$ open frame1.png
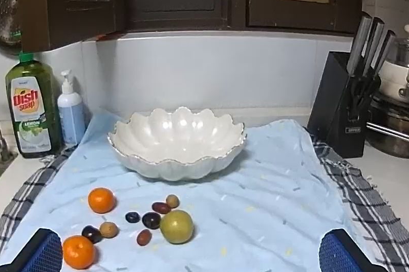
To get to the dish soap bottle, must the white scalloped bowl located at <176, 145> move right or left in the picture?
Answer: Left.
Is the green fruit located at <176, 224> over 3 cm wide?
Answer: Yep.
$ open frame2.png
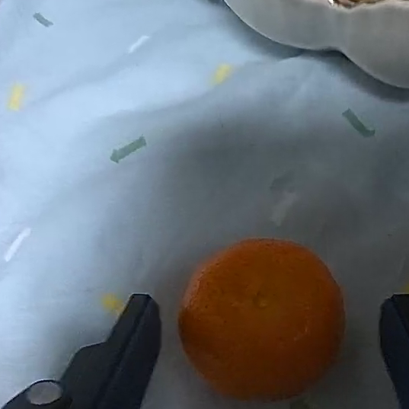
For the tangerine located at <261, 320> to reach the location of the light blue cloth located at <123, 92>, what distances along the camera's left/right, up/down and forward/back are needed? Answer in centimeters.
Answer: Left 6.0 cm / up 7.1 cm / forward 8.0 cm.
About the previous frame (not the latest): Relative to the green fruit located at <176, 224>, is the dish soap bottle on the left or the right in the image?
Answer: Left.
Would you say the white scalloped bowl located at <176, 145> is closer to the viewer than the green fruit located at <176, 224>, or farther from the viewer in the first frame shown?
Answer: Farther.
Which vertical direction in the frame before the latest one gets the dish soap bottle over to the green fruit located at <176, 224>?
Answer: Down.
